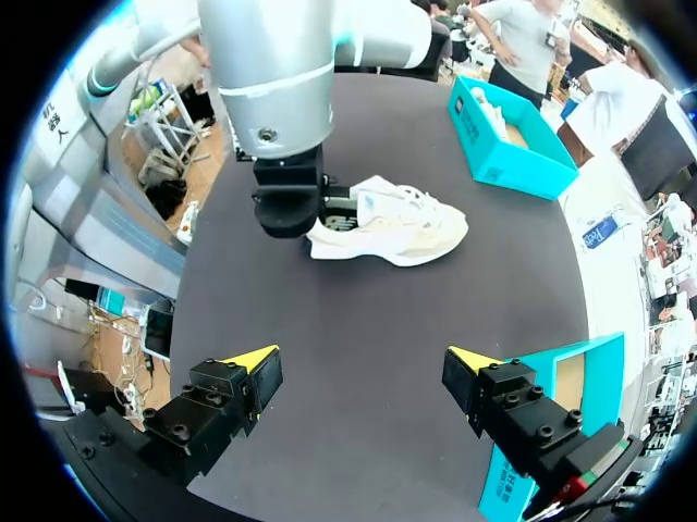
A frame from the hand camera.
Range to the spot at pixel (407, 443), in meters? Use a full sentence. The spot at pixel (407, 443) has a depth from the camera of 0.296 meters.
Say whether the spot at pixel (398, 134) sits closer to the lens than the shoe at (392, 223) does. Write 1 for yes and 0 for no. 0
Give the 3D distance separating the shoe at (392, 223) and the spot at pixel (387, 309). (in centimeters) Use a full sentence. The spot at pixel (387, 309) lies at a distance from the shoe at (392, 223) of about 14.1 centimeters.
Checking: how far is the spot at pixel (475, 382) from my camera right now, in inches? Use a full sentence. Relative to the camera, the spot at pixel (475, 382) sits at a depth of 3.0 inches.
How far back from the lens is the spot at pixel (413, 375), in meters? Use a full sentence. Along the camera's viewing axis, the spot at pixel (413, 375) is 0.338 meters out.
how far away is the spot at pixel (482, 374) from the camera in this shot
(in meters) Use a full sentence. The spot at pixel (482, 374) is at a depth of 0.072 meters.
